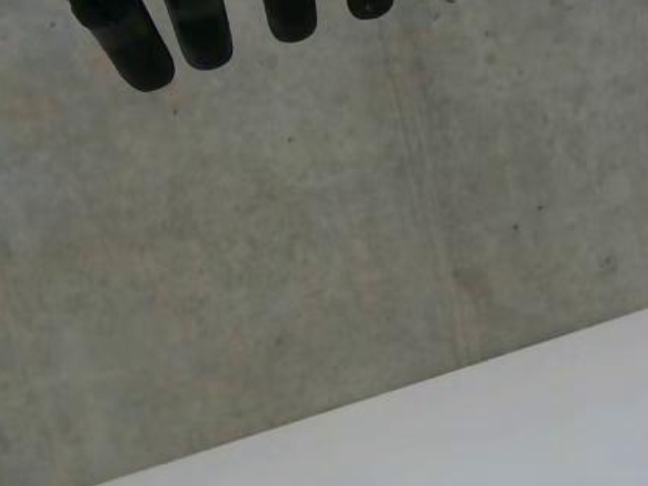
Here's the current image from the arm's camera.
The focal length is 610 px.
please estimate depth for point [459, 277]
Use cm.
71.7 centimeters.

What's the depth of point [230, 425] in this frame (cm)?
71.2 centimeters.

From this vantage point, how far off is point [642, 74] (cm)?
70.5 centimeters.

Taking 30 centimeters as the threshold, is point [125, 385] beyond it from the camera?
Yes.

